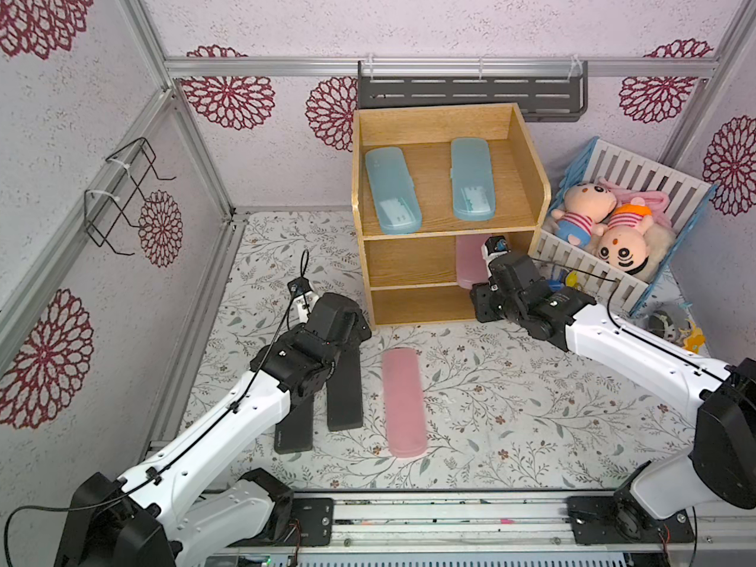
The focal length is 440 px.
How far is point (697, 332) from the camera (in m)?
0.936
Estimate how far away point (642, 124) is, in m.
1.099
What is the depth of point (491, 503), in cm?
78.5
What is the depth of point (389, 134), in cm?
88.9
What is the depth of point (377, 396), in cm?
90.0
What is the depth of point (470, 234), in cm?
76.5
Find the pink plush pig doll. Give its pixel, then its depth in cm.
(586, 205), 105.0 cm
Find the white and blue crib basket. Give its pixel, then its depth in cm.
(618, 219), 103.6 cm
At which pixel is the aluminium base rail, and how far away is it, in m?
(427, 529), 0.752 m
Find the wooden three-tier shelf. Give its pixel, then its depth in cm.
(425, 180), 84.0 cm
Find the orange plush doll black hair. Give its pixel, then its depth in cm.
(630, 241), 98.5 cm
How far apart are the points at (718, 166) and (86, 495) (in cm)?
122.0
